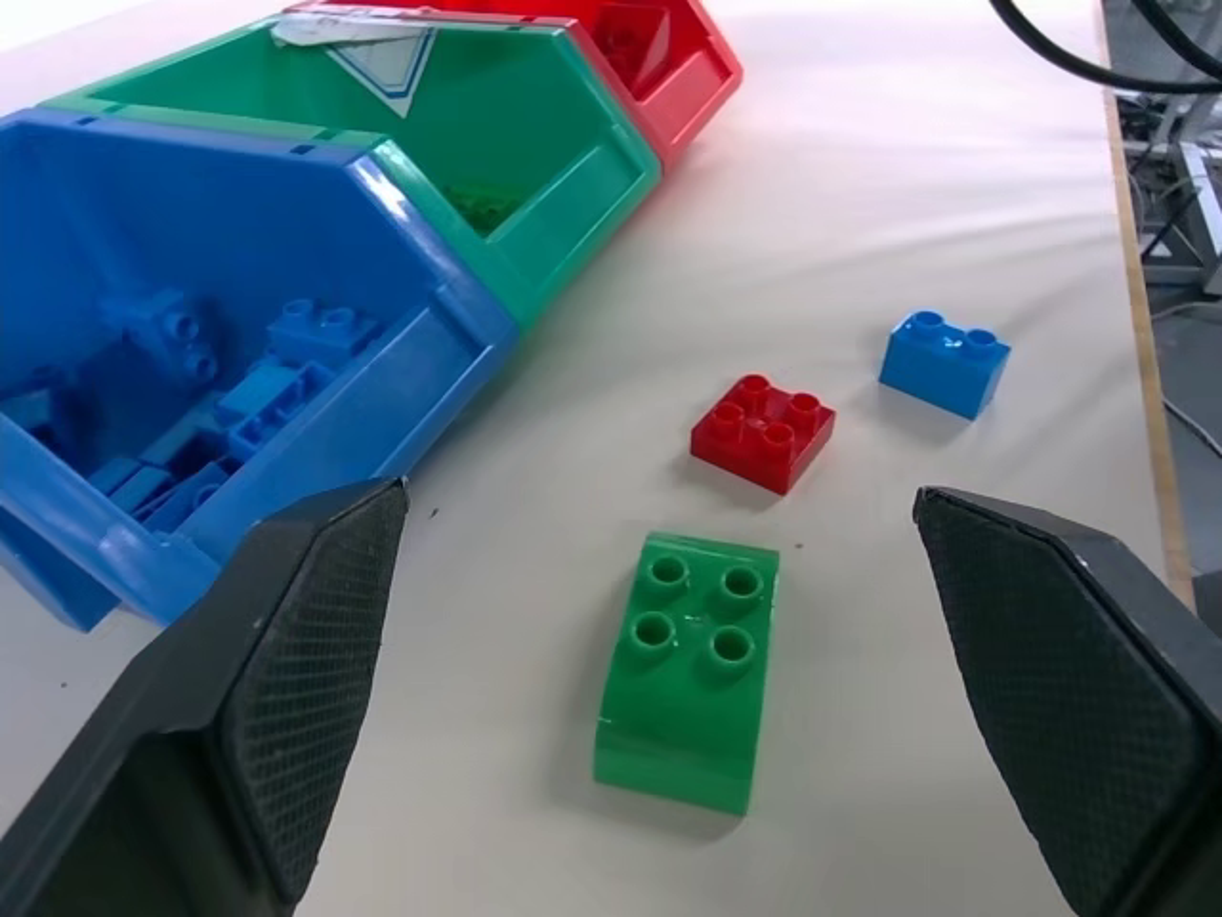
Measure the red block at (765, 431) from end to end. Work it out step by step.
Actual span ~ 3.2 cm
Edges: (713, 408), (816, 453)
Apparent span = sqrt((816 - 713)**2 + (453 - 408)**2) = 112 px
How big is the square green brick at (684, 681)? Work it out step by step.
Actual span ~ 5.7 cm
Edges: (668, 796), (706, 541)
Apparent span = sqrt((706 - 668)**2 + (796 - 541)**2) = 258 px
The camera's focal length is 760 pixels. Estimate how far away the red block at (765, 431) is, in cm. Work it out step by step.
Depth = focal length * actual span / apparent span = 760 * 3.2 / 112 = 21.7 cm
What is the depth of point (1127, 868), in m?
0.06
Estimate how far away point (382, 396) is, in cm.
18.7
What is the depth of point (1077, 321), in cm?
26.8
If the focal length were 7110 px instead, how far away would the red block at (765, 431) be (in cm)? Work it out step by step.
Depth = focal length * actual span / apparent span = 7110 * 3.2 / 112 = 203.1 cm
